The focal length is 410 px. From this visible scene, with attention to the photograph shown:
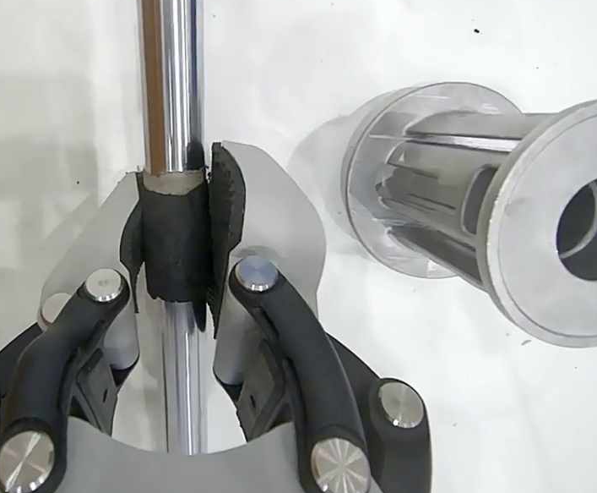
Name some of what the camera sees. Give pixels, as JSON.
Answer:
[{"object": "flanged metal spool", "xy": [526, 216]}]

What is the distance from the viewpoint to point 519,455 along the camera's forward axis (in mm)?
177

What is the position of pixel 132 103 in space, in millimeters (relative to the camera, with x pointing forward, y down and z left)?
(109, -41, 49)

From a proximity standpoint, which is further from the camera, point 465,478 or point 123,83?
point 465,478

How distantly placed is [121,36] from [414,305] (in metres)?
0.126

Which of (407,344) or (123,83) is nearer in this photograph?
(123,83)

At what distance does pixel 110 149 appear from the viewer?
111 millimetres

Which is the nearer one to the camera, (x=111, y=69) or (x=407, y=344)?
(x=111, y=69)

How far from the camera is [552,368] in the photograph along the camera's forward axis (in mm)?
168

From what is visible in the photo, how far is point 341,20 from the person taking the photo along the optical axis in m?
0.116

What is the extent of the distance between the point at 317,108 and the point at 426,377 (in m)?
0.099

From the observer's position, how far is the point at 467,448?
17.0cm

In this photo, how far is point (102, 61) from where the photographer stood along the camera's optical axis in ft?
0.339

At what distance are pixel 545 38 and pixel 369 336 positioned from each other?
11.0 cm

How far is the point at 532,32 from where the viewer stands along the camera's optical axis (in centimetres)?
13.1

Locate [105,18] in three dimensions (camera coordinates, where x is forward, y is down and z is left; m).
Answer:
(0.100, -0.065, 0.055)

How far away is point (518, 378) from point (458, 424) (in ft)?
0.088

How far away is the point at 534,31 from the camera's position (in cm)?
13.1
